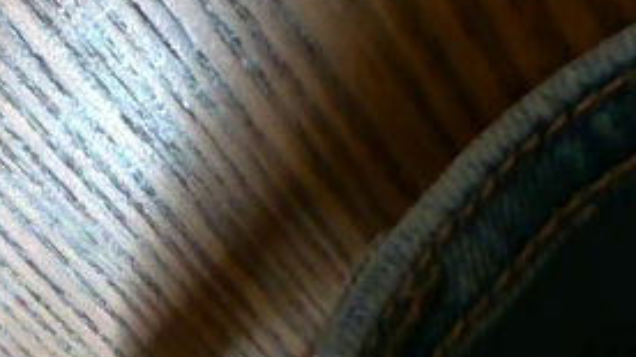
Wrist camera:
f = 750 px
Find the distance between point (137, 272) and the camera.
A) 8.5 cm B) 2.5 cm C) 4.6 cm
A)
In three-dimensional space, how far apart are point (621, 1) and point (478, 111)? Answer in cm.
1.3 cm
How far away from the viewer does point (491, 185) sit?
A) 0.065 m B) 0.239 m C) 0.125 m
A)
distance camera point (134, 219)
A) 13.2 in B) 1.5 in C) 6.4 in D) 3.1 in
D)
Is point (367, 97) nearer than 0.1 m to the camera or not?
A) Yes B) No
A)
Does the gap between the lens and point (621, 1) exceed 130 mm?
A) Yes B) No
B)
